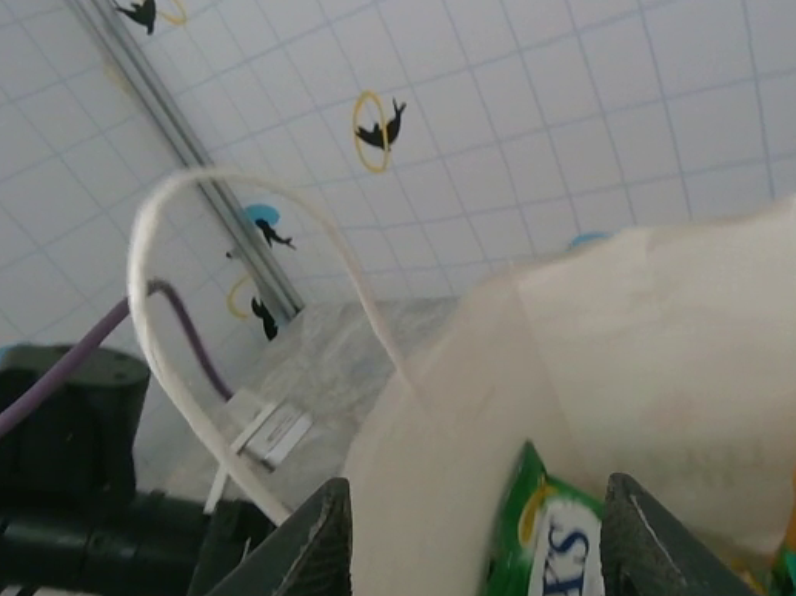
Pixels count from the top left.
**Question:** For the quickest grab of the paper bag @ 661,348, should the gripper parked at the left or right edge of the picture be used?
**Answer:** right

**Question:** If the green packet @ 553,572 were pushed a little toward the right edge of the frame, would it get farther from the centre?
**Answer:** yes

